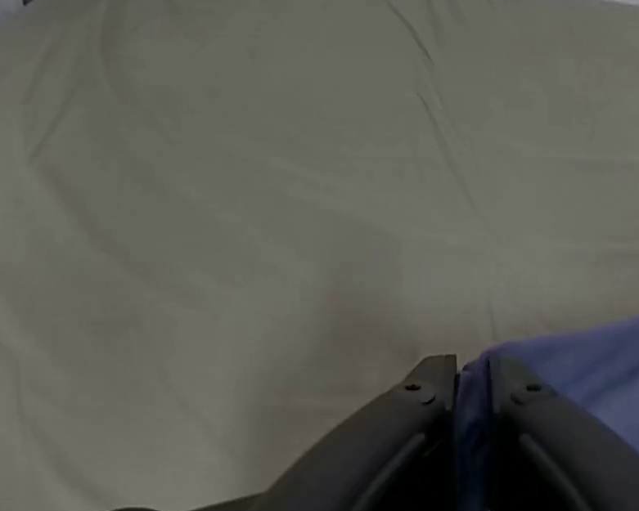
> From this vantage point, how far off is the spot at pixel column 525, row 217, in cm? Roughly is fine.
36
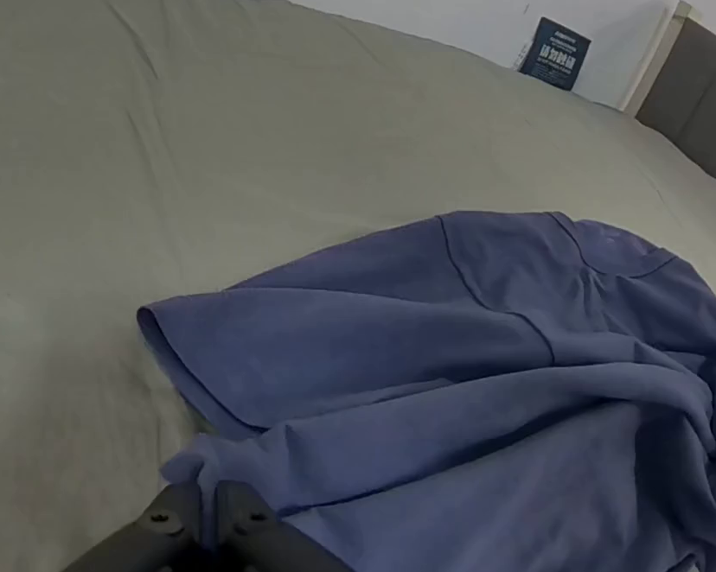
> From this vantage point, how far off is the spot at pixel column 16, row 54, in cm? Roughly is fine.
33
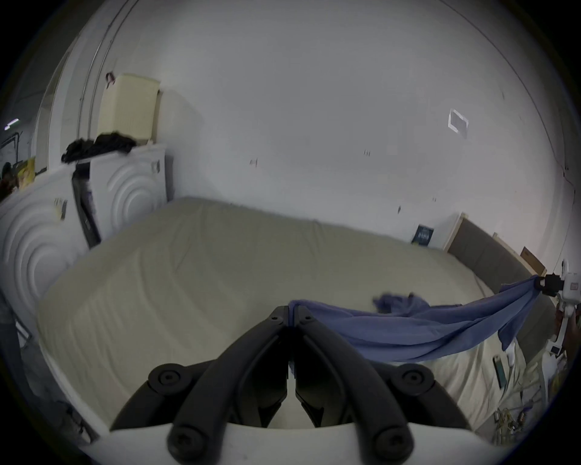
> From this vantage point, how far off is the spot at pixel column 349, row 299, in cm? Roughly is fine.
48
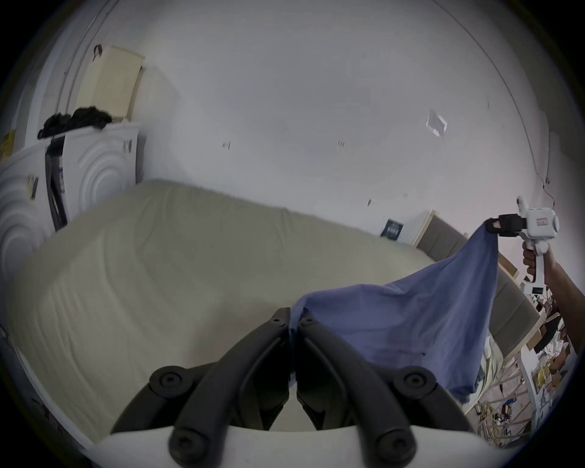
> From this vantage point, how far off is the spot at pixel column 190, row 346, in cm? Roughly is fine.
24
